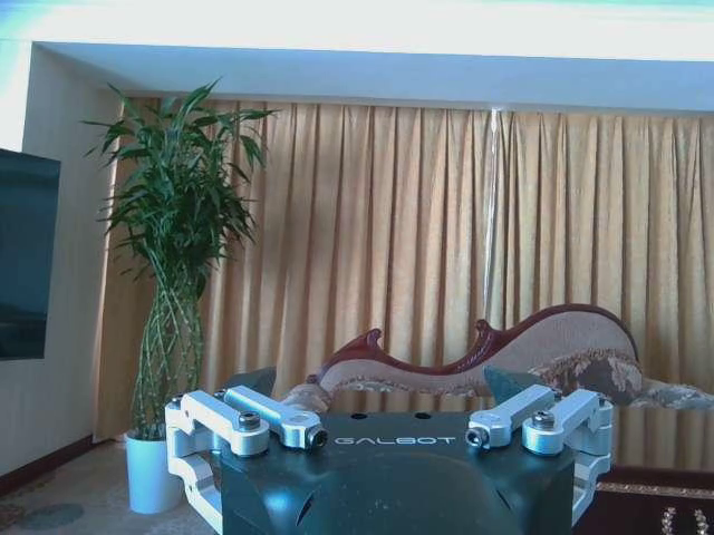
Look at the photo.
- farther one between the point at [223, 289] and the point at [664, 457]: The point at [223, 289].
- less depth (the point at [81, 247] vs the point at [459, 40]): The point at [459, 40].
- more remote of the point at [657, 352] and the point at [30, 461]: The point at [657, 352].
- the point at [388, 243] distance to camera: 2.90 meters.
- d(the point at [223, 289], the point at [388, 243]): 1.13 meters.
